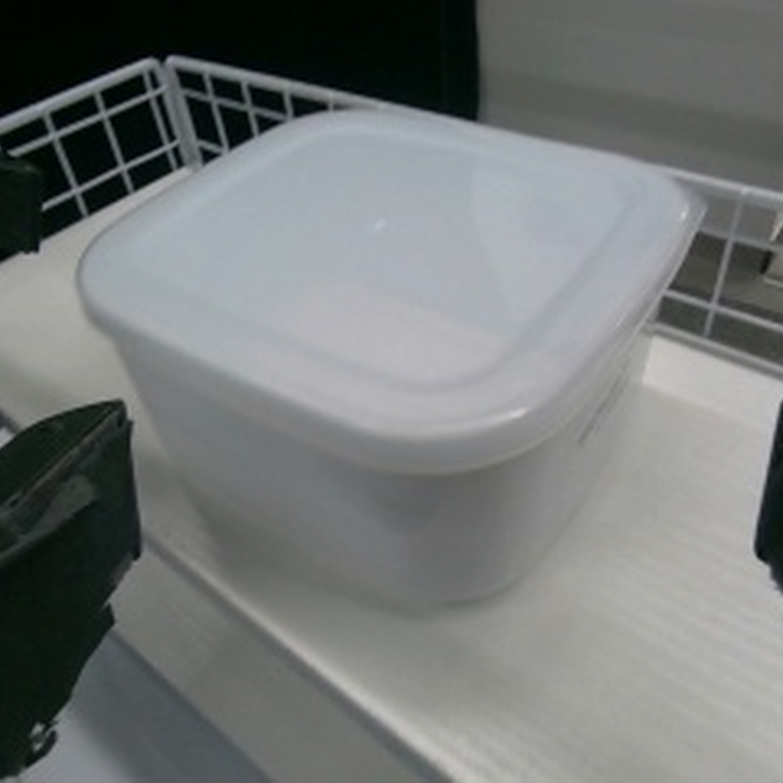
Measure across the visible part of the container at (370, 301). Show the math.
Real span ≈ 12.8 cm
Edge pixels: (281, 542), (434, 118)
Apparent span = √((434 - 281)² + (542 - 118)²) = 451 px
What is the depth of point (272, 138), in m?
0.208
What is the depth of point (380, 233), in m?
0.169
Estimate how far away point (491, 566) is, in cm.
15.3
